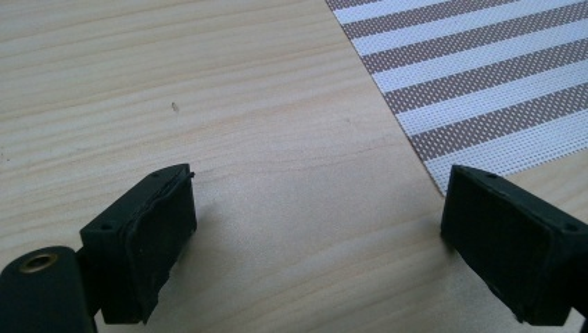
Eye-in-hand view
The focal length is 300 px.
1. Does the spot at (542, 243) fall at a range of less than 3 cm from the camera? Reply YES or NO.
NO
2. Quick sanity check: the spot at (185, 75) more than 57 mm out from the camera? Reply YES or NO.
YES
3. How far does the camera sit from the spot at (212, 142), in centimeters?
That's 11.6 cm.
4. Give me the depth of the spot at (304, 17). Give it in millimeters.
Roughly 150 mm.
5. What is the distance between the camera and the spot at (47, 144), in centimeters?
The depth is 11.6 cm.
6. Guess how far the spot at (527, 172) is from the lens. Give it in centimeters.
Somewhere near 11.0 cm.
